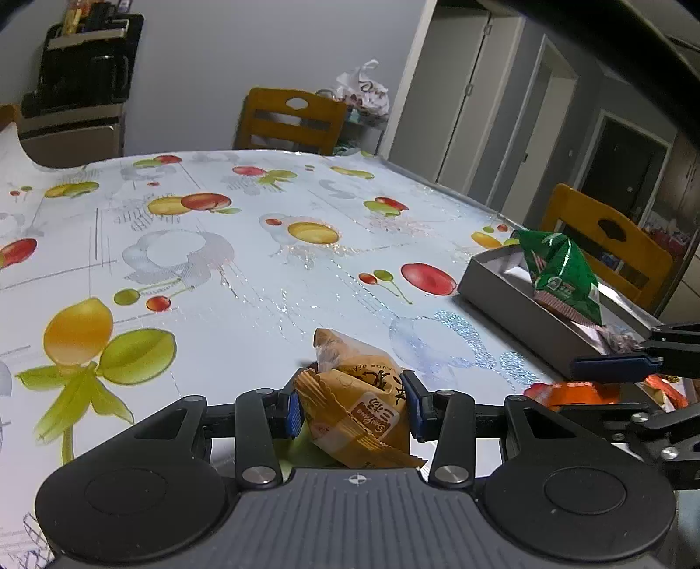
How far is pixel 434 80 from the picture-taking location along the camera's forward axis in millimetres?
2164

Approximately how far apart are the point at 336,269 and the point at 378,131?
1.361 meters

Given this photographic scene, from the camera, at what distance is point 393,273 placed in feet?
1.000

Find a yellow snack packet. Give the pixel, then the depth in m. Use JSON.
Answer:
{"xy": [357, 409], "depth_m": 0.117}

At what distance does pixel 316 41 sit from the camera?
1.099 meters

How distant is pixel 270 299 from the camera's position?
227mm

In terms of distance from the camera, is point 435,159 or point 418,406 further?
point 435,159

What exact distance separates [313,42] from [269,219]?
129.2cm

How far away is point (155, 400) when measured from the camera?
134 mm

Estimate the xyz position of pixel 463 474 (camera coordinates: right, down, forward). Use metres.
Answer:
(0.022, 0.037, 0.059)

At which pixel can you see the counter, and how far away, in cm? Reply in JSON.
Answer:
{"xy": [263, 272], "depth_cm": 25.2}

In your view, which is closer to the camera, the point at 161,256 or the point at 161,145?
the point at 161,256

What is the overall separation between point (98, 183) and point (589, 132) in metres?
4.412

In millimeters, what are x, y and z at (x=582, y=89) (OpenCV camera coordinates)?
(2384, -2246, 2330)

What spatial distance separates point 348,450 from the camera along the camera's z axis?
0.116 meters

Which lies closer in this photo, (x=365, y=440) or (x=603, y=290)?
(x=365, y=440)

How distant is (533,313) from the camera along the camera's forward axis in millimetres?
245

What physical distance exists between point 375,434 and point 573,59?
12.099 feet

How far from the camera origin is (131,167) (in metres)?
0.385
